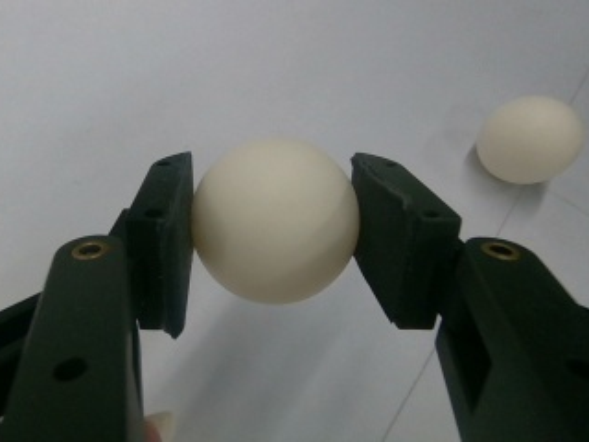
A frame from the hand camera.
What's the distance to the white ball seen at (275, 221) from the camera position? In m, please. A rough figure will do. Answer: approximately 0.09 meters
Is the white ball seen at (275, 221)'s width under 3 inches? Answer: yes
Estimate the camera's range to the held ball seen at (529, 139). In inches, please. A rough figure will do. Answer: approximately 7 inches
